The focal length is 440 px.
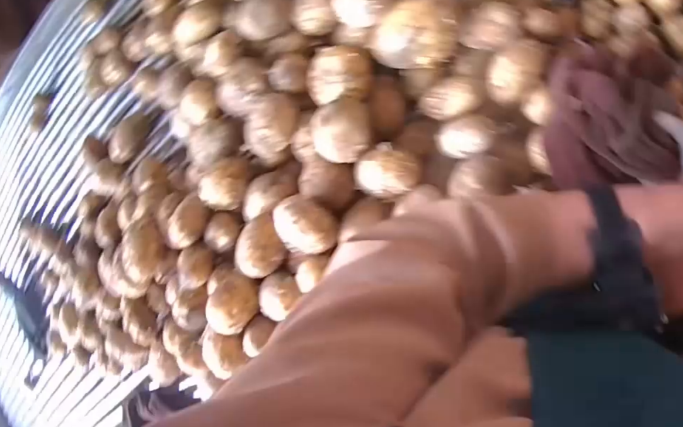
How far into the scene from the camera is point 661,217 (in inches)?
9.42

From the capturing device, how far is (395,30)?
0.406 meters

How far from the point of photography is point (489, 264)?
260 millimetres

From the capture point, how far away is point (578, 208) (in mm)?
258

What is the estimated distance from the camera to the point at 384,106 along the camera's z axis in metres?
0.471

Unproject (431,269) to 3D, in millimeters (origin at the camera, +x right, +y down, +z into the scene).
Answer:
(53, 33, 252)

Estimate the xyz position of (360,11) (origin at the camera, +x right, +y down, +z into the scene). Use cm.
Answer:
(0.7, -19.7, 39.8)

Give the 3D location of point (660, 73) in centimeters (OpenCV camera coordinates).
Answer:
(33.3, -16.2, 36.2)

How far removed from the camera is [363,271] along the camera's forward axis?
265 millimetres

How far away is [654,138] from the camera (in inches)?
11.94

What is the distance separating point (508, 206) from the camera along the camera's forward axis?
10.30 inches

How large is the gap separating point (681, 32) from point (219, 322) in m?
0.655

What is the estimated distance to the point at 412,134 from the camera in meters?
0.494
